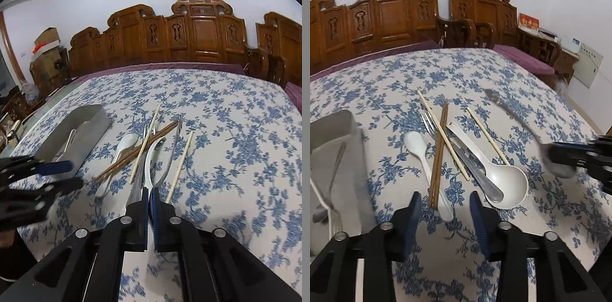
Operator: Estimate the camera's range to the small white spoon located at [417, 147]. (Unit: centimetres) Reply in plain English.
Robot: Seen from the camera, the small white spoon located at [417, 147] lies at a depth of 21.1 cm.
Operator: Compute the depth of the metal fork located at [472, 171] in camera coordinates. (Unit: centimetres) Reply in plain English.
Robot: The z-distance from the camera to the metal fork located at [472, 171] is 21.2 cm.
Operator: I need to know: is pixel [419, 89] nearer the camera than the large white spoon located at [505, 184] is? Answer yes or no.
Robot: No.
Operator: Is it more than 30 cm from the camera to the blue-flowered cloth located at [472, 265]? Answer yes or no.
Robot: No.
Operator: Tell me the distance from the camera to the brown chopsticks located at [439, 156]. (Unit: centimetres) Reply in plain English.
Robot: The distance between the lens and the brown chopsticks located at [439, 156] is 21.9 cm.
